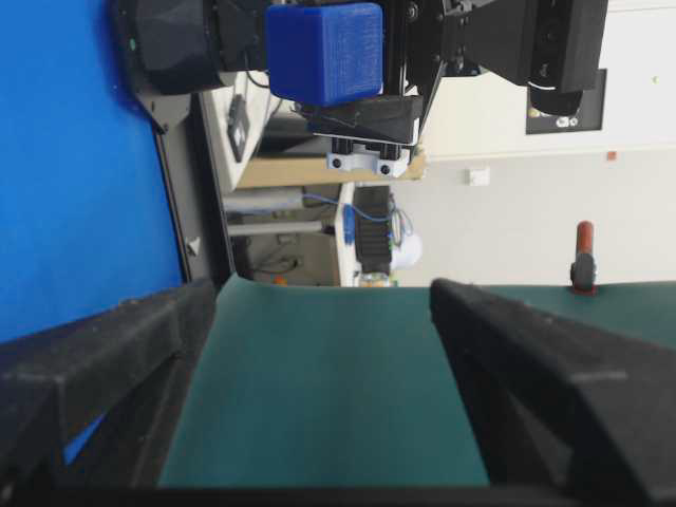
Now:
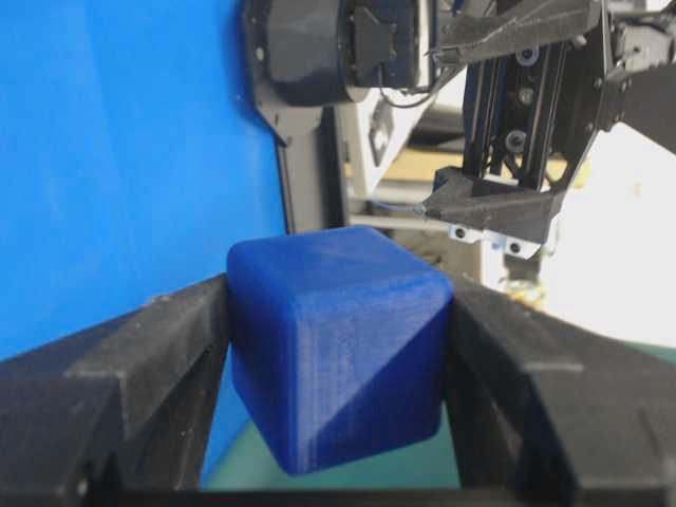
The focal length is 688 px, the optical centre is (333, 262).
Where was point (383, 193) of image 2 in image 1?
[241, 201]
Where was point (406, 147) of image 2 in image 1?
[258, 152]
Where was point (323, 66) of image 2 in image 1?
[194, 52]
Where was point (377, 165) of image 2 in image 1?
[238, 160]
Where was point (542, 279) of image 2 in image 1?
[393, 268]
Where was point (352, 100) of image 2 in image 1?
[222, 84]
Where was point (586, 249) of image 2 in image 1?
[432, 236]
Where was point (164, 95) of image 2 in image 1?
[51, 81]
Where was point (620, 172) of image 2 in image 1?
[452, 162]
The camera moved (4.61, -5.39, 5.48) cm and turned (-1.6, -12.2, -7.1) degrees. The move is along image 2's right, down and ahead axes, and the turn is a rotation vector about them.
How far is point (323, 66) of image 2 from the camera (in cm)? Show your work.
In image 1: (194, 52)
Lens distortion: small
Corrected for the turn = (194, 52) rotated by (1.6, 12.2, 7.1) degrees = (369, 28)
Parallax in x = 369 - 323 = 46 px
Pixels from centre = 369 - 333 = 36 px
Depth = (focal length * move right - pixels from centre * move ahead) / parallax = (688 * 4.61 - 36 * 5.48) / 46 = (3171.68 - 197.28) / 46 = 2974.4 / 46 = 64.7 cm
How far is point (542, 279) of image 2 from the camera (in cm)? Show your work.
In image 1: (393, 268)
Lens distortion: small
Corrected for the turn = (393, 268) rotated by (1.6, 12.2, 7.1) degrees = (545, 266)
Parallax in y = 266 - 279 = -13 px
Pixels from centre = 266 - 262 = 4 px
Depth = (focal length * move down - pixels from centre * move ahead) / parallax = (688 * (-5.39) - 4 * 5.48) / (-13) = (-3708.32 - 21.92) / (-13) = -3730.24 / (-13) = 286.9 cm
